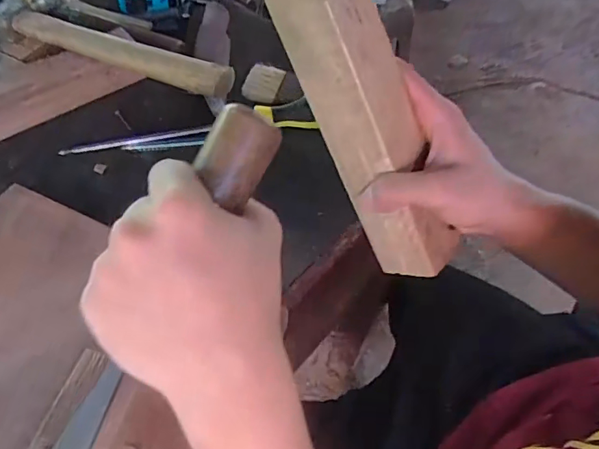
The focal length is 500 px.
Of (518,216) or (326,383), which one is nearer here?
(518,216)

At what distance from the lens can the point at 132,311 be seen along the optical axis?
0.20m

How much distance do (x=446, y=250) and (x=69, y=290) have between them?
0.876ft

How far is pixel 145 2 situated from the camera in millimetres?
539

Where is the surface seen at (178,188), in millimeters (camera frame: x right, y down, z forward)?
(-51, -15, 204)

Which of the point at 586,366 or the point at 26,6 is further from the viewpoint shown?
the point at 586,366

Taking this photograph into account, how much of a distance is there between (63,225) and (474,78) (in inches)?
68.59

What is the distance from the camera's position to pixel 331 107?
0.33 meters

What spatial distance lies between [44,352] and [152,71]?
0.25m

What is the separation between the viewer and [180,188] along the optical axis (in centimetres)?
20.5

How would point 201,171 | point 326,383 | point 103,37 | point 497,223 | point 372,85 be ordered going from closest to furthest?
point 201,171 → point 372,85 → point 497,223 → point 103,37 → point 326,383

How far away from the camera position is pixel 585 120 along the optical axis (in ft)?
5.57

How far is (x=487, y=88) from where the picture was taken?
1.80 meters

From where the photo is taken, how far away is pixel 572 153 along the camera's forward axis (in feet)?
5.25

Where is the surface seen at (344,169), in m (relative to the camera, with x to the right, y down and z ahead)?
(0.030, -0.039, 0.349)

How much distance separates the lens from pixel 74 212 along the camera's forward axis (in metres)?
0.38

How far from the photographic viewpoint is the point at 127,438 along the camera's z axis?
296mm

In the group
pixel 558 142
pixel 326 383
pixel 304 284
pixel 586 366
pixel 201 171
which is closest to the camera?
pixel 201 171

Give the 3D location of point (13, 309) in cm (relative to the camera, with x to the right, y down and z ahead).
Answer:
(-20.0, 5.9, 33.2)

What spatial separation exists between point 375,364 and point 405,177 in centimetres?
85.1

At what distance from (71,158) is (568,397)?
0.49 meters

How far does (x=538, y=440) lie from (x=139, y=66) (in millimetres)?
465
